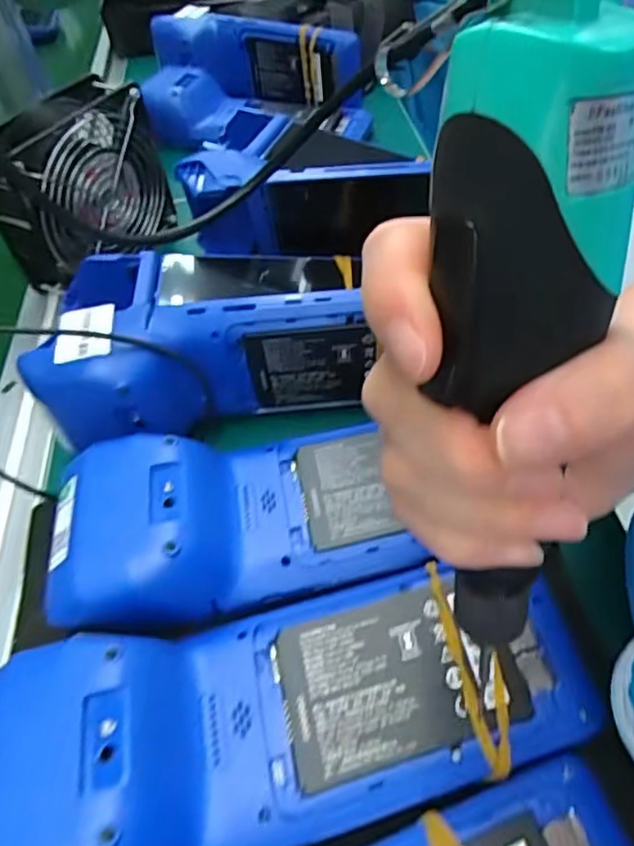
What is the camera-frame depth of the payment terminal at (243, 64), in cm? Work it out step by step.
Edge pixels: (151, 33), (361, 67)
Physical size parallel to the image plane ≈ 21.3 cm
Size in pixels = √((361 - 151)² + (67 - 33)²) = 213 px
Focal length ≈ 610 px
Distance = focal length · physical size / size in pixels = 610 · 21.3 / 213 = 61.0 cm
